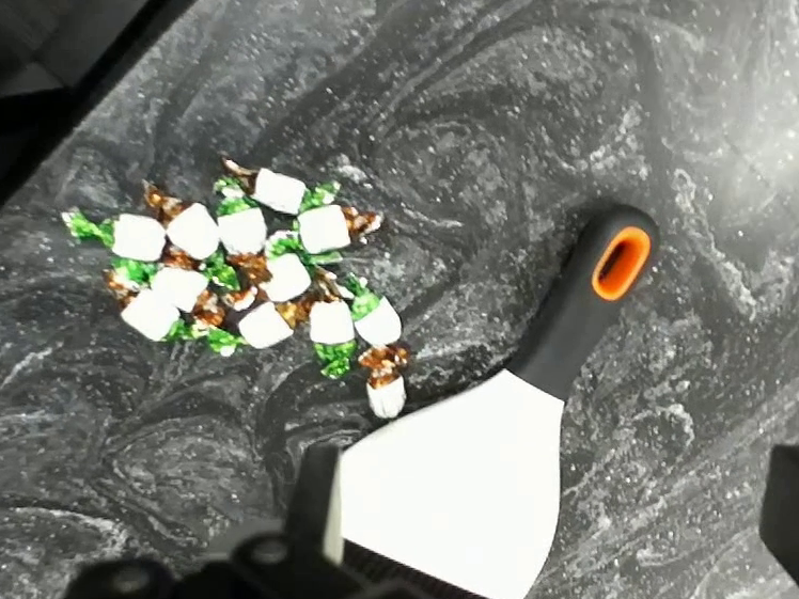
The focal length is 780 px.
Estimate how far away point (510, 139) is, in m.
0.37
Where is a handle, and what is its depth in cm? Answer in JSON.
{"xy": [617, 241], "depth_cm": 37.8}
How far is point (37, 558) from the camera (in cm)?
43.1
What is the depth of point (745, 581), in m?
0.50
